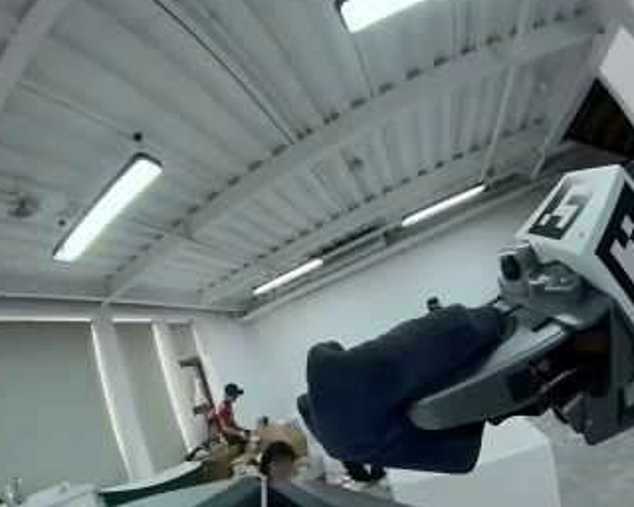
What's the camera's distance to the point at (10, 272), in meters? 1.889 meters
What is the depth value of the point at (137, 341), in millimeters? 3293 millimeters
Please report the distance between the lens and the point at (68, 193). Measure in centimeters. 168.5 centimeters
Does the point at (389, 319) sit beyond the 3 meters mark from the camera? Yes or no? yes
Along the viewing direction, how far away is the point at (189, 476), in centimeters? 223.9 centimeters
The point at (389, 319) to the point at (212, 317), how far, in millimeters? 2811 millimeters
